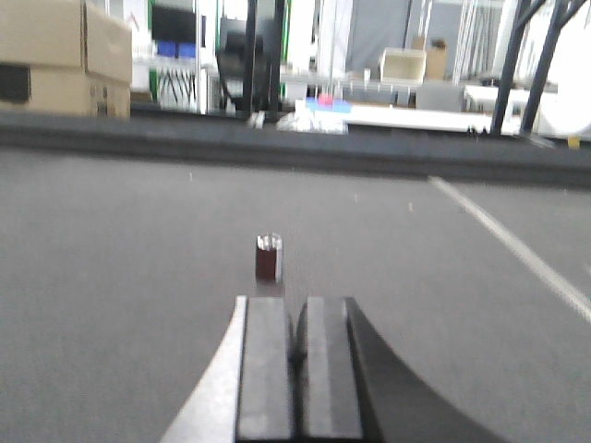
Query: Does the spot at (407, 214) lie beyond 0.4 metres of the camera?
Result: Yes
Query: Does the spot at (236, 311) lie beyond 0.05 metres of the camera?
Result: Yes
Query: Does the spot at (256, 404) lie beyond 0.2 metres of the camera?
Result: No
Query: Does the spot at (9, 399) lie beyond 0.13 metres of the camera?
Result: Yes
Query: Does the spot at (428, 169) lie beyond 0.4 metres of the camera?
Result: Yes
